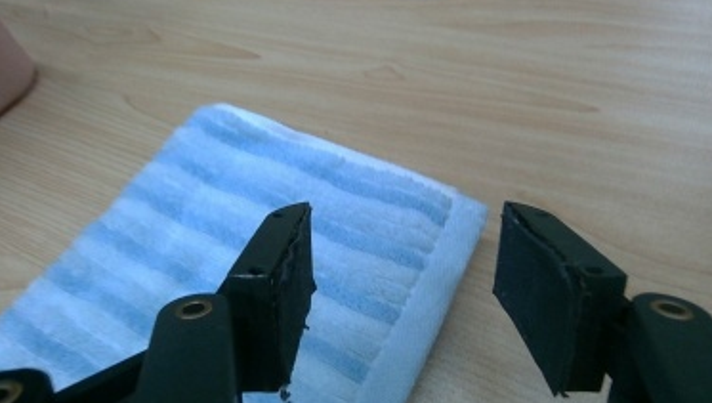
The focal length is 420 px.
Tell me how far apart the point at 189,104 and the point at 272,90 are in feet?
0.142

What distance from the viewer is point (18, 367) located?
0.408 feet

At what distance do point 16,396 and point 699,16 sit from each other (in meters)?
0.300

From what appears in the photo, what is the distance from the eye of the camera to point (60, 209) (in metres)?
0.187

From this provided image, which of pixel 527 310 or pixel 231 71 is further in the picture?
pixel 231 71

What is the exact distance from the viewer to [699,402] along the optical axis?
0.154 ft

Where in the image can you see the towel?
(254, 218)

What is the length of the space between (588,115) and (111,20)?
0.962 feet

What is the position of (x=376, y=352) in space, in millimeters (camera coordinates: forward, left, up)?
(114, -6, -42)

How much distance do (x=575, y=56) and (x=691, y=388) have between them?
195 mm

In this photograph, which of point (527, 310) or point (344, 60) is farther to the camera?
point (344, 60)

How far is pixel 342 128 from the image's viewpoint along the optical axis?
0.194m

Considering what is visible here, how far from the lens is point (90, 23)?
0.279 metres

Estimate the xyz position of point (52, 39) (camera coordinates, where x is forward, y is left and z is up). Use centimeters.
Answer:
(27.4, 19.5, 10.4)

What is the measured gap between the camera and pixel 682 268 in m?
0.136

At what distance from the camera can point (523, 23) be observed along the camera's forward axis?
22.5 centimetres

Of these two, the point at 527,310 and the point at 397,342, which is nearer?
the point at 527,310

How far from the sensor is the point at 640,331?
0.061 metres
